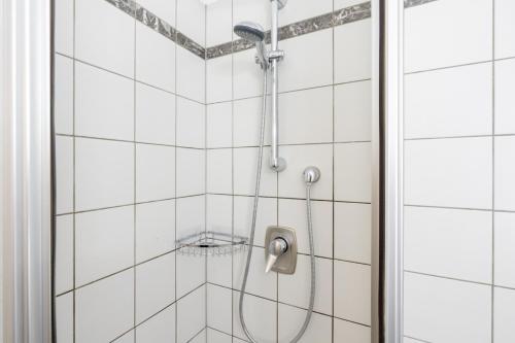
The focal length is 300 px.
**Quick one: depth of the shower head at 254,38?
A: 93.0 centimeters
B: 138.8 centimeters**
A: 93.0 centimeters

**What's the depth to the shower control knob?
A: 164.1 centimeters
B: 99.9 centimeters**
B: 99.9 centimeters

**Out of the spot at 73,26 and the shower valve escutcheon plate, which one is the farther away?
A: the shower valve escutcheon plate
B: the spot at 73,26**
A: the shower valve escutcheon plate

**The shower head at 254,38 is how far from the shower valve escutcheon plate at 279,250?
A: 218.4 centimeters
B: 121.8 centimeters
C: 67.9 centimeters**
C: 67.9 centimeters

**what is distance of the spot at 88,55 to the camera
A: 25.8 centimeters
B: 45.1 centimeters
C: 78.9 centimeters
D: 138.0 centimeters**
C: 78.9 centimeters

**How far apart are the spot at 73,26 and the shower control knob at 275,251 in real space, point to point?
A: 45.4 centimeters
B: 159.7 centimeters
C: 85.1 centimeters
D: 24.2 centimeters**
C: 85.1 centimeters

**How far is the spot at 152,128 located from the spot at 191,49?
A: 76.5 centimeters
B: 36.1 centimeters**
B: 36.1 centimeters

